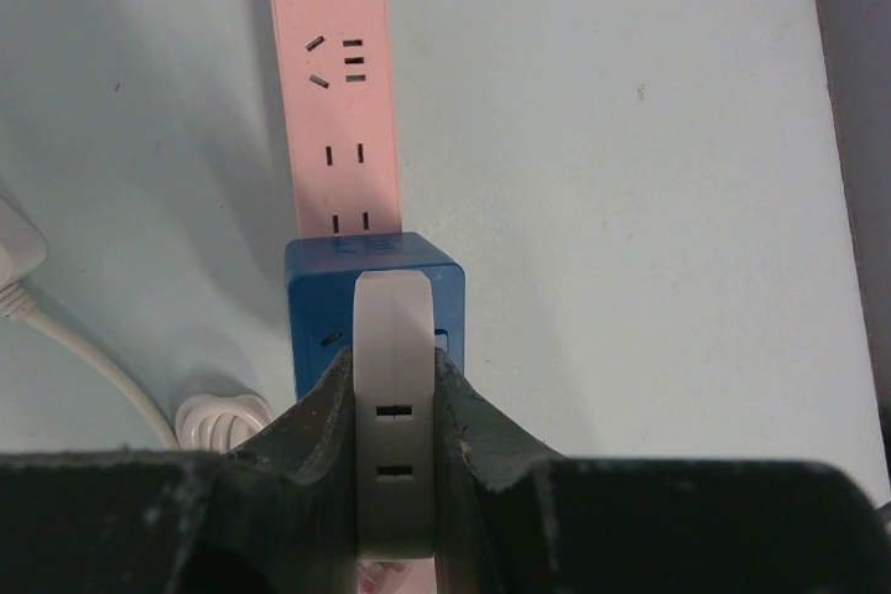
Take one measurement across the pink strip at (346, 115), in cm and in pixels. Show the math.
Actual size ≈ 4.3 cm
Edge pixels: (286, 119), (392, 112)
Size in pixels = √((392 - 286)² + (119 - 112)²) = 106 px
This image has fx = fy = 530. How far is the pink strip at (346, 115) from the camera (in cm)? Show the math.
Distance from the camera = focal length · actual size / size in pixels = 530 · 4.3 / 106 = 21.5 cm
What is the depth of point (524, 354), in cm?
29.6
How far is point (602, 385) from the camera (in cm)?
31.4
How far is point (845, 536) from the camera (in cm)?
3.2
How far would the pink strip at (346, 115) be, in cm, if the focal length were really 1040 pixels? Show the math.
Distance from the camera = focal length · actual size / size in pixels = 1040 · 4.3 / 106 = 42.2 cm
